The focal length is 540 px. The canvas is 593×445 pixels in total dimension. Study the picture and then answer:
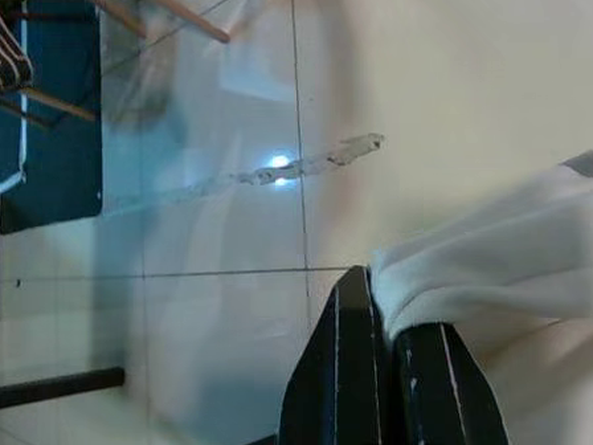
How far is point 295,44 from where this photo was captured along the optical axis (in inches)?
39.79

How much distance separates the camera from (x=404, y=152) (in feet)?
2.748

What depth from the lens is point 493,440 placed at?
0.065 m

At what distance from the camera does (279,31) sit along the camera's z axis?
1044 millimetres

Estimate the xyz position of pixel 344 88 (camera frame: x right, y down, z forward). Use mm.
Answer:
(85, -232, 920)

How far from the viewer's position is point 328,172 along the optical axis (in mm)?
946

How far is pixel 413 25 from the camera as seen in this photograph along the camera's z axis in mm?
832

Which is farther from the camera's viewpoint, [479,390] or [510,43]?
[510,43]

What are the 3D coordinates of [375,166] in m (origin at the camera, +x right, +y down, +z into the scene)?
(0.131, -0.093, 0.875)

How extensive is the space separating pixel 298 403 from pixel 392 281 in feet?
0.086

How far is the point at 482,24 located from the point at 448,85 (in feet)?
0.325

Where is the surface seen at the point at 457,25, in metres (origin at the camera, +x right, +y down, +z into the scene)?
(0.243, -0.297, 0.786)

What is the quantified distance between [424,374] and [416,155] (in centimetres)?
78.5

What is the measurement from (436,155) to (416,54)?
165 millimetres

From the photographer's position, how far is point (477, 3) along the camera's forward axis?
0.769m

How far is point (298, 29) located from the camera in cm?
100.7

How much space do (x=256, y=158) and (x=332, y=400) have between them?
104.4 centimetres

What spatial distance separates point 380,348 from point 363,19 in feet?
2.971

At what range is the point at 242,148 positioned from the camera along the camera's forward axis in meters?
1.125

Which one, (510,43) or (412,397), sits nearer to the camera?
(412,397)
